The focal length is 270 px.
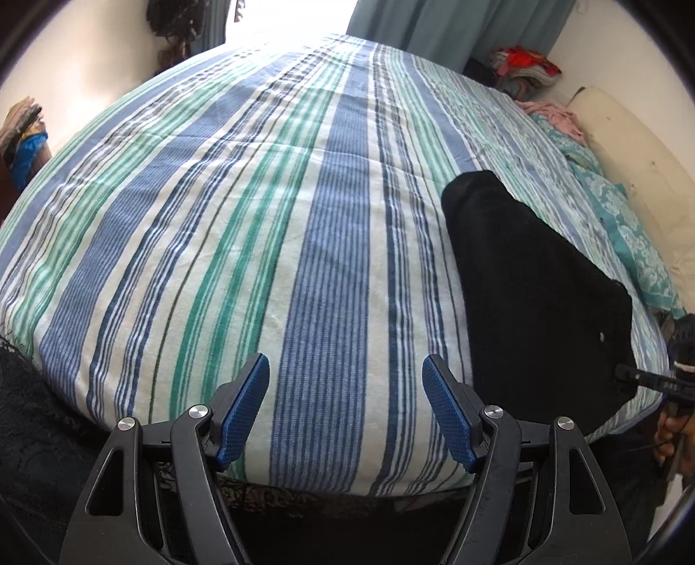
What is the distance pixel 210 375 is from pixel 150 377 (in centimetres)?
4.1

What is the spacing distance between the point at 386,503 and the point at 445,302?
0.27m

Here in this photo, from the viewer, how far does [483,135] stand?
543 mm

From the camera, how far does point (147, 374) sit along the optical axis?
12.5 centimetres

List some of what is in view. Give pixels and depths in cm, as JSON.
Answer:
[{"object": "bed", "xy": [261, 217], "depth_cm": 20.6}]

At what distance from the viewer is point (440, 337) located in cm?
18.5

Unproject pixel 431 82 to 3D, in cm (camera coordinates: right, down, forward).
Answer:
(31.6, -73.8, 72.1)

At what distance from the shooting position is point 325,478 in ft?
0.43

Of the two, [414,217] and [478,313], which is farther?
[414,217]

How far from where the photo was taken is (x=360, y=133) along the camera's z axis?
1.093 ft

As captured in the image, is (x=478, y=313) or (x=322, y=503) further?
(x=322, y=503)

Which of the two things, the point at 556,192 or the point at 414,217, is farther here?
the point at 556,192

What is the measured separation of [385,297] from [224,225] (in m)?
0.14

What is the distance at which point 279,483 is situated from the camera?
0.427 feet

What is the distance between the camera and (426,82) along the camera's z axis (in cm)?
69.5

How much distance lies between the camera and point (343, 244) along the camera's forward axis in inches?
8.13

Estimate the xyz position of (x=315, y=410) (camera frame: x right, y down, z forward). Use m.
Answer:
(-0.016, 0.070, 0.141)

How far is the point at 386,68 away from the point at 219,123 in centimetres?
69.1
